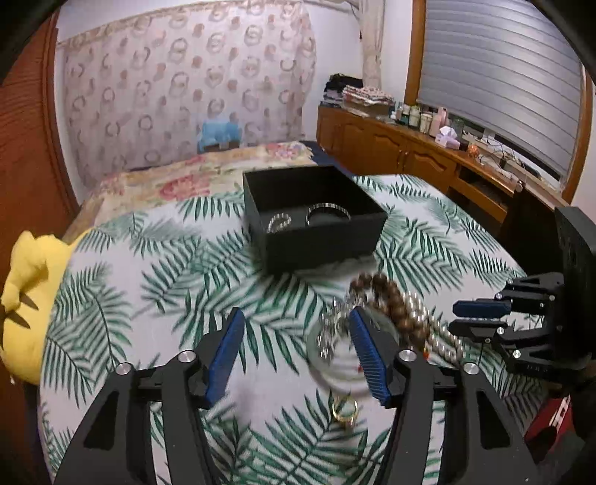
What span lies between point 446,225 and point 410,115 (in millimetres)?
1647

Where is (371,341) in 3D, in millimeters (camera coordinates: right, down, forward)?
(31, 36, 87)

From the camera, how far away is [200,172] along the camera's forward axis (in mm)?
1081

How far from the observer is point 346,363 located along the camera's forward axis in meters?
0.16

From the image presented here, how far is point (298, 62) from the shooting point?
5.027 feet

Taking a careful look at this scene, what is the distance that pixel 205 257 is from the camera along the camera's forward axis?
0.24m

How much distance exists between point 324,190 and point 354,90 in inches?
67.68

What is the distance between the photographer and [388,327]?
6.45 inches

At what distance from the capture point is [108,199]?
823 mm

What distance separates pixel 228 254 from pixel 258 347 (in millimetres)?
113

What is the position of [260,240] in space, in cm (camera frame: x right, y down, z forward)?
(-3.5, -1.2, 21.2)

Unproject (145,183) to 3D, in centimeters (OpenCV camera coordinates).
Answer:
(-81.8, -37.8, 99.6)

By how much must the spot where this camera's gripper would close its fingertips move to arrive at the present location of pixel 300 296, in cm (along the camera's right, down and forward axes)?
(0.3, 0.4, 7.9)

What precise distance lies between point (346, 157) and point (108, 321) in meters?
2.02

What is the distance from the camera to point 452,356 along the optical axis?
0.16 meters

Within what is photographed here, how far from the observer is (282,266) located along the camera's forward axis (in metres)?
0.22

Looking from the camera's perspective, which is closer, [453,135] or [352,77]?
[453,135]

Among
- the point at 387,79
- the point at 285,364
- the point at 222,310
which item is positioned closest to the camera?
the point at 285,364

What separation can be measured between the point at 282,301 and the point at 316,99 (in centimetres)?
230.9

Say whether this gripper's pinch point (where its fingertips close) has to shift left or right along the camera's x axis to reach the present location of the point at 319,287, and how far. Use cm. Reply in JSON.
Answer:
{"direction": "right", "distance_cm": 2.1}

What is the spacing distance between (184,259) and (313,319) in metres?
0.15

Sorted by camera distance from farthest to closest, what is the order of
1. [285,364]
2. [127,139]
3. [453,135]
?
[127,139] > [453,135] > [285,364]

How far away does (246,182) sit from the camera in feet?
0.81

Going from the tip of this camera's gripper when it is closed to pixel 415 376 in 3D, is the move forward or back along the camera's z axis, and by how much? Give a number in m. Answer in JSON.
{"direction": "back", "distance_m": 0.069}

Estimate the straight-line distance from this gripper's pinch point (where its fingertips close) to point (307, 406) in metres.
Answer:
0.07

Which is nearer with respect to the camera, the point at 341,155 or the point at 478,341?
the point at 478,341

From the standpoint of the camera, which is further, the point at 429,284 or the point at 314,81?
the point at 314,81
